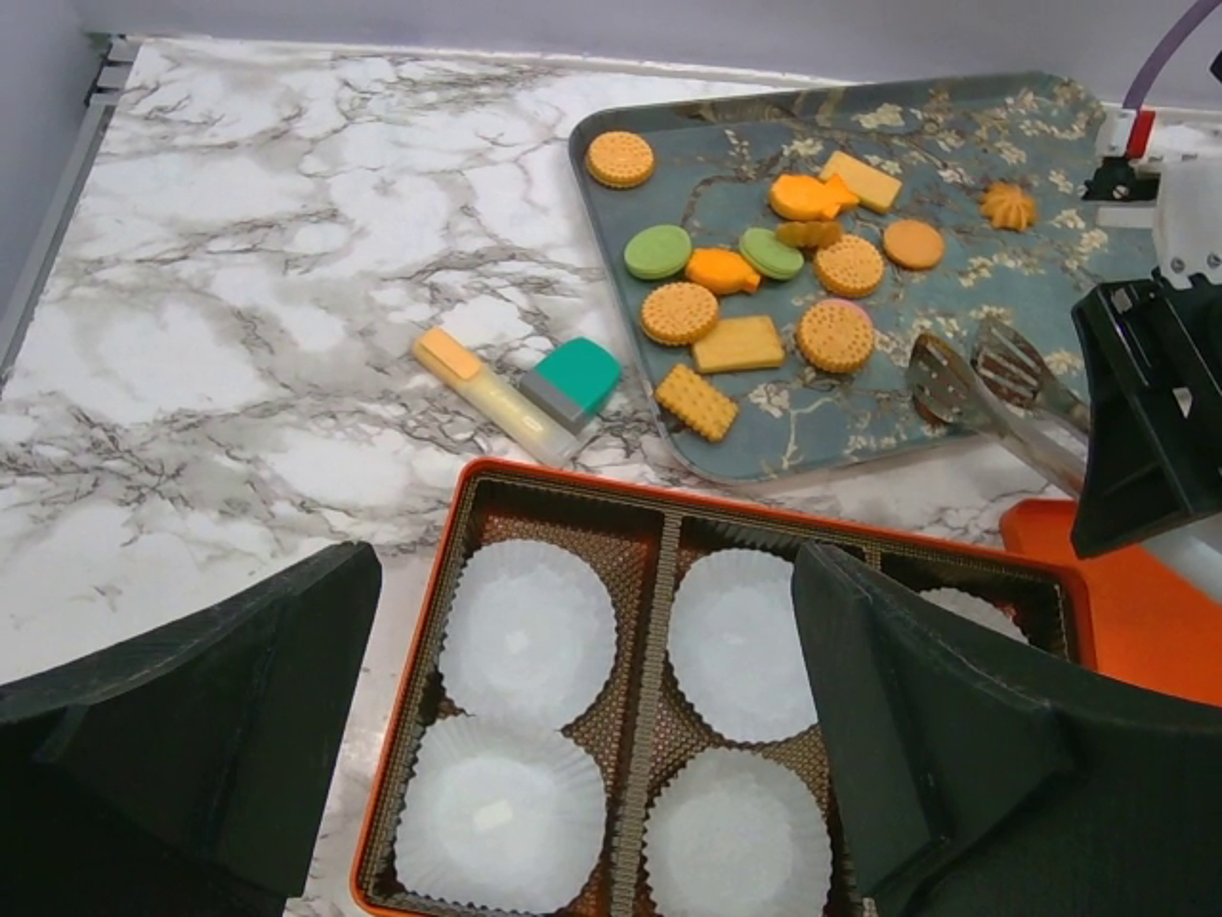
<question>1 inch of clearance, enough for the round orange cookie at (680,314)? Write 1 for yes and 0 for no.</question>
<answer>0</answer>
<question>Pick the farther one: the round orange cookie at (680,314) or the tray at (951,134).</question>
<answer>the tray</answer>
